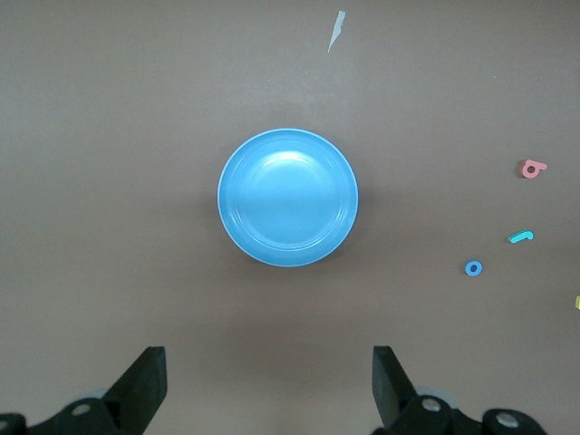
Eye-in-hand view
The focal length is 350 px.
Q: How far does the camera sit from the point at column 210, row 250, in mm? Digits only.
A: 540
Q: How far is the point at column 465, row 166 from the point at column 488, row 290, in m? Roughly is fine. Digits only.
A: 0.20
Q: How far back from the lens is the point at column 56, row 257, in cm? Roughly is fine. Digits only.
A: 55
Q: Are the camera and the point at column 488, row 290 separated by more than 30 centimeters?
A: yes
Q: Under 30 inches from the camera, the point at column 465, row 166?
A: yes
